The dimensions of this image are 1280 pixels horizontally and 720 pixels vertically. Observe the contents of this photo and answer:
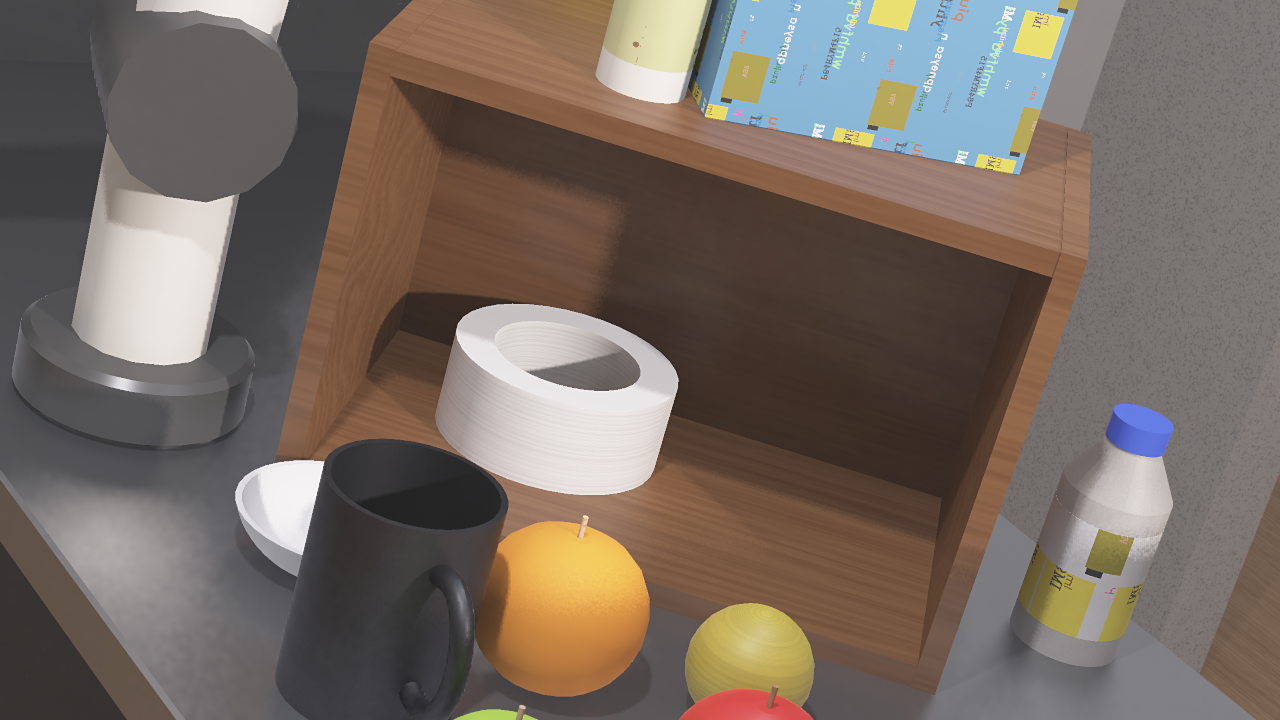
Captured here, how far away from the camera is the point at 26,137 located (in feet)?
5.144

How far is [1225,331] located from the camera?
10.576ft

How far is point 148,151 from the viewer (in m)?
1.196

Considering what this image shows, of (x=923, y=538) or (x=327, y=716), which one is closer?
(x=327, y=716)

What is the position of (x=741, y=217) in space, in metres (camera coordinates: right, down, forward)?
(0.053, -0.074, 1.371)

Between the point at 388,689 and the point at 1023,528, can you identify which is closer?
the point at 388,689

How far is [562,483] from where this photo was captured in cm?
129.8

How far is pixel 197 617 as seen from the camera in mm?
1133

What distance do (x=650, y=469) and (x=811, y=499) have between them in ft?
0.297

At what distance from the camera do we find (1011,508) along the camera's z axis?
3534 millimetres

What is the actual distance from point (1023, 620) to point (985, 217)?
24.2 cm

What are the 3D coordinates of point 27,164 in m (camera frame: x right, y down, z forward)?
(-0.355, -0.113, 1.532)

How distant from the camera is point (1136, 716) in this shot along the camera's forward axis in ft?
4.165

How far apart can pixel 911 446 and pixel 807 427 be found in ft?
0.184

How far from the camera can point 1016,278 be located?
135.8 cm

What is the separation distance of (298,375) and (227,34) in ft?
0.535

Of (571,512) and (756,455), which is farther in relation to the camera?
(756,455)

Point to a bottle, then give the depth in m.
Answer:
[1097, 542], 1.275 m
